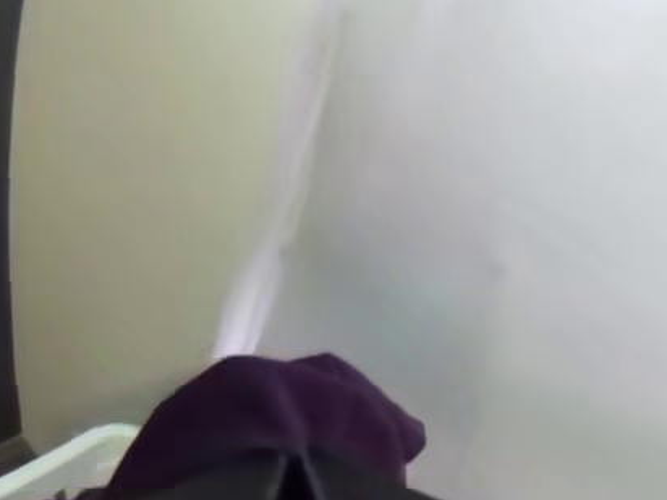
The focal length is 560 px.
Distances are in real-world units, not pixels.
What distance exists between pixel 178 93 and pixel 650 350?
1.816 feet

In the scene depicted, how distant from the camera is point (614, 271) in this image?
42.5 cm

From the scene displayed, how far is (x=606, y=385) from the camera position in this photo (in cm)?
45.1

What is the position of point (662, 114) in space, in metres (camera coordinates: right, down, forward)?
(0.254, -0.111, 0.370)

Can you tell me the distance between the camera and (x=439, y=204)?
19.38 inches

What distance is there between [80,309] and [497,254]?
68.8 cm

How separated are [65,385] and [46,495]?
550mm

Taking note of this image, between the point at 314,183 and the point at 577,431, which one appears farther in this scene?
the point at 314,183

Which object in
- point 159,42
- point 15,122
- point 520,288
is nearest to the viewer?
point 520,288

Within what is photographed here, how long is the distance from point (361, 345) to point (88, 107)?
49.1cm

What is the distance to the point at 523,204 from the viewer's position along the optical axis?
0.452 metres

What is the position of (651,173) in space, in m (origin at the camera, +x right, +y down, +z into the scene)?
(0.250, -0.066, 0.388)

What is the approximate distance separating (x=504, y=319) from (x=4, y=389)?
3.662 feet

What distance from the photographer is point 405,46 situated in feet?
1.526

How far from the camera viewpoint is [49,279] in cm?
88.6

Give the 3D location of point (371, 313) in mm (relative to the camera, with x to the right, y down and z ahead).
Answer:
(39, 64, 563)

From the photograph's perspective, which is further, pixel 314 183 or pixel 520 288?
pixel 314 183

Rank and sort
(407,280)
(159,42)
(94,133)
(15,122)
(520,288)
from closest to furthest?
(520,288) → (407,280) → (159,42) → (94,133) → (15,122)

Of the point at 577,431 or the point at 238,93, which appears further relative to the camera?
the point at 238,93

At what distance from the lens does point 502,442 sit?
0.522 metres

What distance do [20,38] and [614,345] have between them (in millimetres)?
913

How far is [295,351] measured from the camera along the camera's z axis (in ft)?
2.073

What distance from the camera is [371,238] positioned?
538 millimetres
